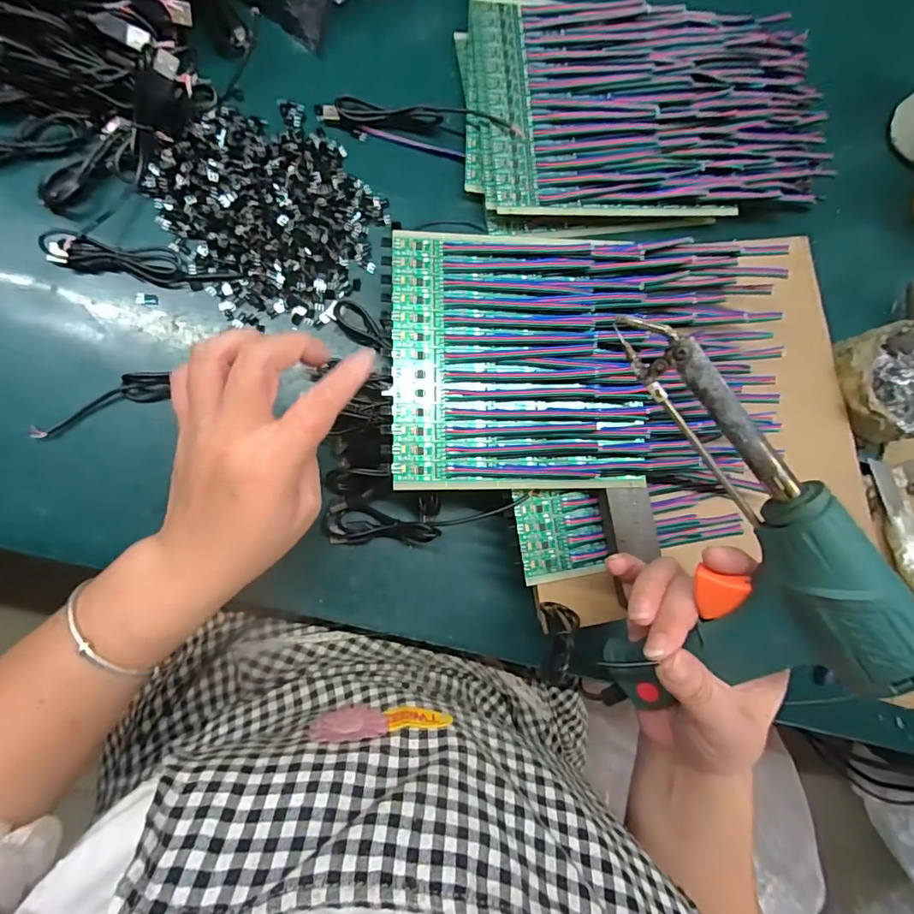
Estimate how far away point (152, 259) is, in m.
0.327
